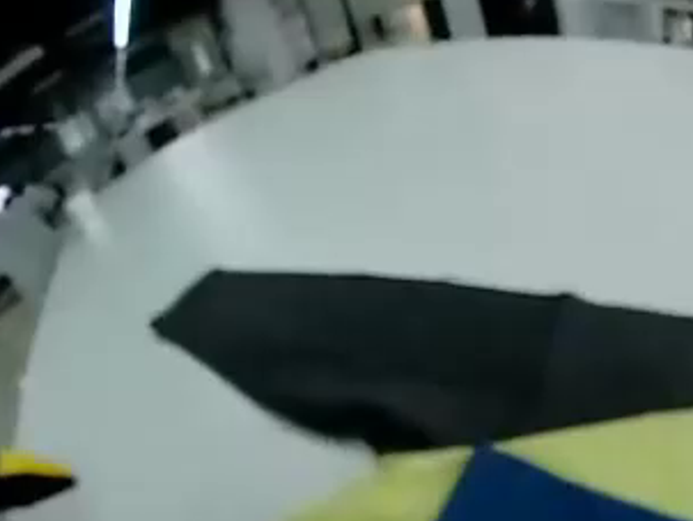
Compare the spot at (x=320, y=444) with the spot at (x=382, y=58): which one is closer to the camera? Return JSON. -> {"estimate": "spot at (x=320, y=444)"}
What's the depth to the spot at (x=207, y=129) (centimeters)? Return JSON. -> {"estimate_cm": 140.0}
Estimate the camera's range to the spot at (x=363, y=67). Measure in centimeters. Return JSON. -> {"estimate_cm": 135.6}
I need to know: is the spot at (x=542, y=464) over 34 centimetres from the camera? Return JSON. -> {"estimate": false}
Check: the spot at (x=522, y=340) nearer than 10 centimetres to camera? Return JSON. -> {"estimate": false}
